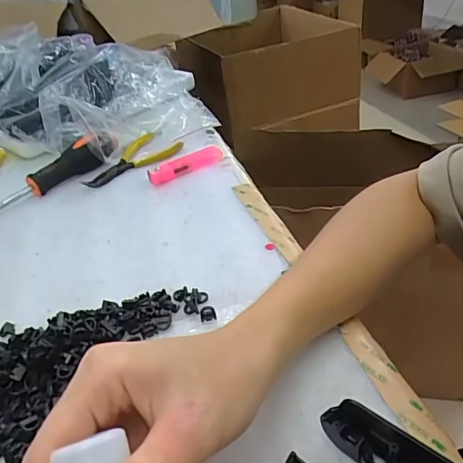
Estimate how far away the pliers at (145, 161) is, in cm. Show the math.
Opposite edges: (83, 183), (182, 141)
True span across the line of sight ≈ 11.8 cm
Apparent span = √((182 - 83)² + (183 - 141)²) = 108 px
Focal length ≈ 450 px
Depth = focal length · true span / apparent span = 450 · 11.8 / 108 = 49.2 cm
